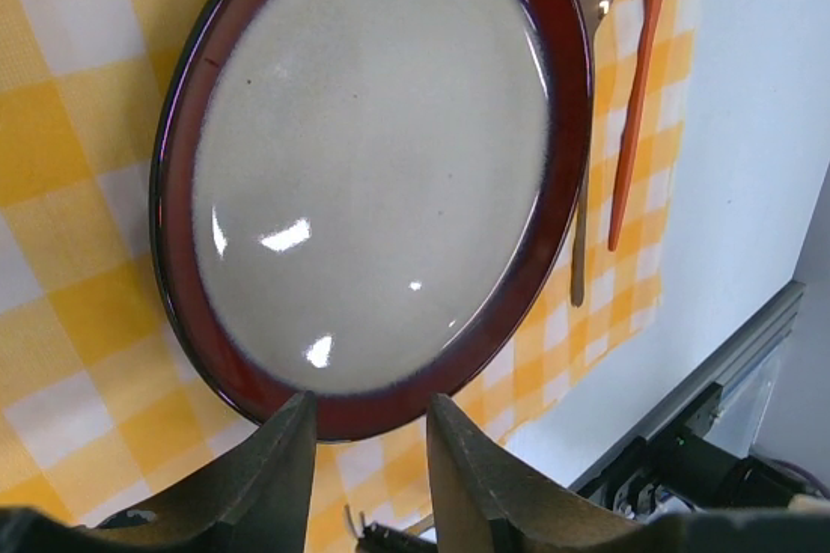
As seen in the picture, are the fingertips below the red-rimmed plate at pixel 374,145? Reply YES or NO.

YES.

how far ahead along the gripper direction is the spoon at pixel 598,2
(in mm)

~195 millimeters.

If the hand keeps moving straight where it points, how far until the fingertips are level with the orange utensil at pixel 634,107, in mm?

~215 millimeters.

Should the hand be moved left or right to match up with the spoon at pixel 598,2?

Right.

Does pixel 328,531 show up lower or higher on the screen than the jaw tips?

Lower.

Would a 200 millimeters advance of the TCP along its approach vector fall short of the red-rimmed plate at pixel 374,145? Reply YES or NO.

NO.

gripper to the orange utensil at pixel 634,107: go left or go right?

Right.

